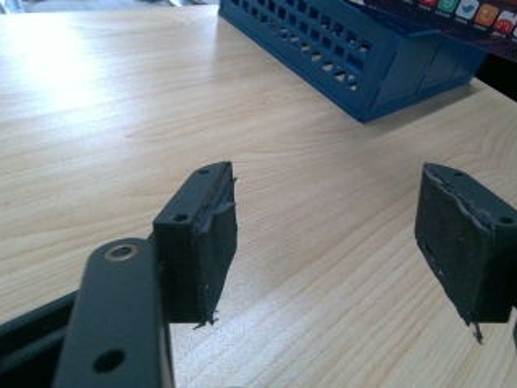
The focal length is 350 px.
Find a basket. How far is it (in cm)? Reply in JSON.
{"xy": [377, 68], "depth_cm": 31.6}
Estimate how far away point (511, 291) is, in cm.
7.6
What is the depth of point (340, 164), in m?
0.30
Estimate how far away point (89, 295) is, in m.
0.06
